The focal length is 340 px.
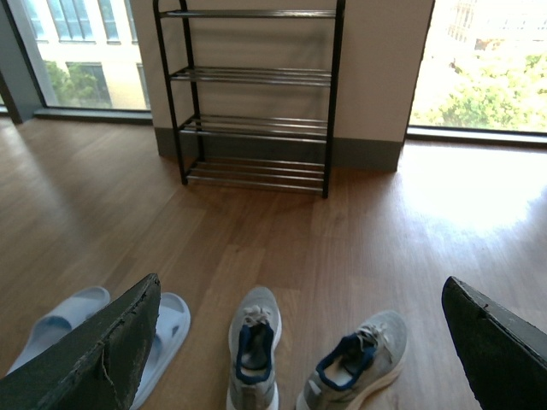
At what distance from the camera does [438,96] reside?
1.495 meters

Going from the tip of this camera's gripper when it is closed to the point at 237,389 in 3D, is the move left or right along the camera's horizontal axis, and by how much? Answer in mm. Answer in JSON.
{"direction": "left", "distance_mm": 65}

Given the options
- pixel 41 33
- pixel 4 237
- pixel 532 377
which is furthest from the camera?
pixel 41 33

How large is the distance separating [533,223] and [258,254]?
0.803 metres

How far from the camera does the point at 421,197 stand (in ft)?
3.586

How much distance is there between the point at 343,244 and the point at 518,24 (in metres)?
1.181

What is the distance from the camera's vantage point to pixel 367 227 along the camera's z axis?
3.175ft

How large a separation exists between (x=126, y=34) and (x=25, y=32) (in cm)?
50.3

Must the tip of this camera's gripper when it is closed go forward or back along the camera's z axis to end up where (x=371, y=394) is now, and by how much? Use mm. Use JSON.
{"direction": "forward", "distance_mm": 478}

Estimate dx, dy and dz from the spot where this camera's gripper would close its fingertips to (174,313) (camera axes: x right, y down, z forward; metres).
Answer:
(-0.210, 0.190, 0.593)

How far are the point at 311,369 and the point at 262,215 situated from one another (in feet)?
1.627

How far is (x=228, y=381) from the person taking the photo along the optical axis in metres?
0.602

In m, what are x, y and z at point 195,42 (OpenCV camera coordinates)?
(-0.258, -0.551, 1.116)

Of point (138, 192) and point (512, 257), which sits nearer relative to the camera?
point (512, 257)

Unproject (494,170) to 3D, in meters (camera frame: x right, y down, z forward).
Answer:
(0.806, -0.141, 1.232)

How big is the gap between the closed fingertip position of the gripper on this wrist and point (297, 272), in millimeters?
736

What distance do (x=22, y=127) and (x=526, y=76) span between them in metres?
2.316

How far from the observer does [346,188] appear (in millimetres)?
1143

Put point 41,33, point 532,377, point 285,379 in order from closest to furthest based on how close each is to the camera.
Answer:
point 532,377, point 285,379, point 41,33

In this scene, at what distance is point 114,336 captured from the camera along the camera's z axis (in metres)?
0.074

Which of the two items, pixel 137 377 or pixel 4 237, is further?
pixel 4 237

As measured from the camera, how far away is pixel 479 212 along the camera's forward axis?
102.4 centimetres

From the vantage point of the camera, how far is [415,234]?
94.0 cm

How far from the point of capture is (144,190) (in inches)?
45.35

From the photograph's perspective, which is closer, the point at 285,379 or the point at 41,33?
the point at 285,379

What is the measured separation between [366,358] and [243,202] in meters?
0.655

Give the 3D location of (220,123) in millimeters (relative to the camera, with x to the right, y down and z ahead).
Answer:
(-200, -321, 1274)
